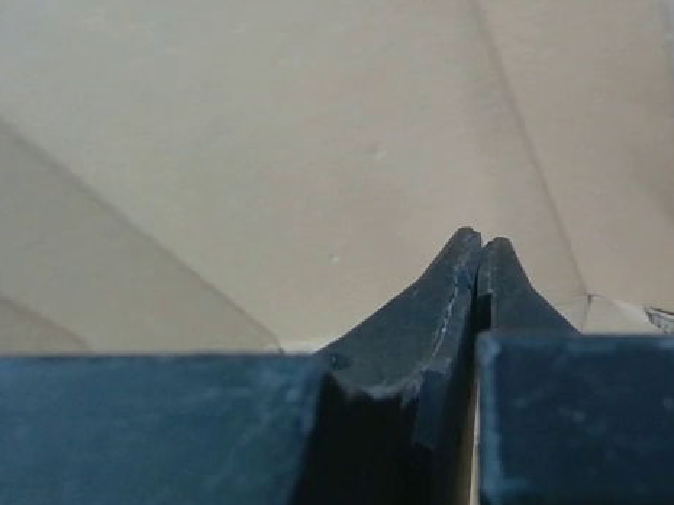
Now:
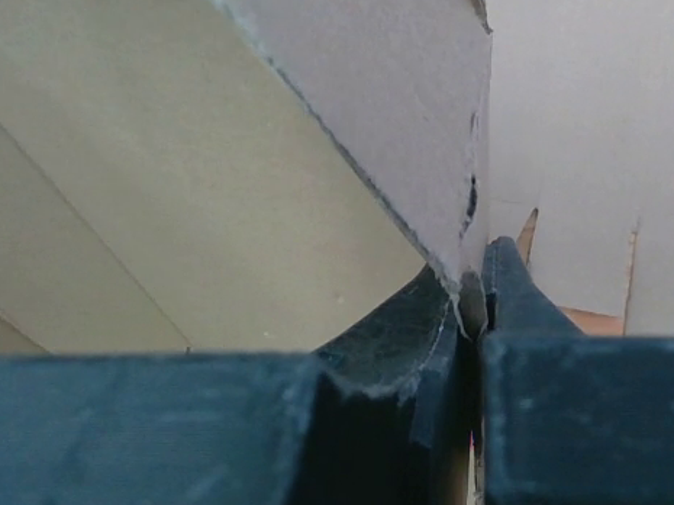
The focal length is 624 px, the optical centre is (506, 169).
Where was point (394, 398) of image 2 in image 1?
on the gripper
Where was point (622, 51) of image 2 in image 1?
out of view
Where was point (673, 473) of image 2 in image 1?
on the gripper
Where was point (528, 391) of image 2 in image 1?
on the gripper
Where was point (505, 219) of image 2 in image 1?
[591, 186]
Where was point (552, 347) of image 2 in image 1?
on the gripper
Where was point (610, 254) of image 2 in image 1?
out of view
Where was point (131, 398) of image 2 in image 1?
on the gripper
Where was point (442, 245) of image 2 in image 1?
moved
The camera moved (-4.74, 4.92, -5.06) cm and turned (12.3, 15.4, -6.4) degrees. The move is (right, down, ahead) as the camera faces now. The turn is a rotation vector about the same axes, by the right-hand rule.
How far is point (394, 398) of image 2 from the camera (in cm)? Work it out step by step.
In image 1: it moves with the camera, so can't triangulate
Depth by eye ≈ 5.0 cm
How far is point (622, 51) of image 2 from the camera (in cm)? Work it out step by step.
In image 1: out of view, so can't triangulate
Depth by eye ≈ 42.3 cm
